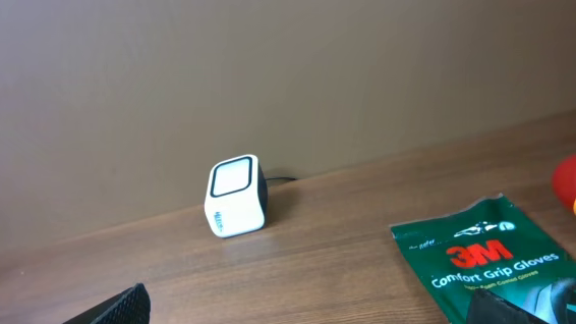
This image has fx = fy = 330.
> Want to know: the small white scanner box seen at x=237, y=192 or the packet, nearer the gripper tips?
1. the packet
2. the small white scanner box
1.
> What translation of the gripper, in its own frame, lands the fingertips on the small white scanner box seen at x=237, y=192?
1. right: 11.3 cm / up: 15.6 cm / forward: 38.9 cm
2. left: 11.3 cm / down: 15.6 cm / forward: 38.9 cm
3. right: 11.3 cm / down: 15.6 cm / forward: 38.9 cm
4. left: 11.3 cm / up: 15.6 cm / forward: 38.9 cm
2.
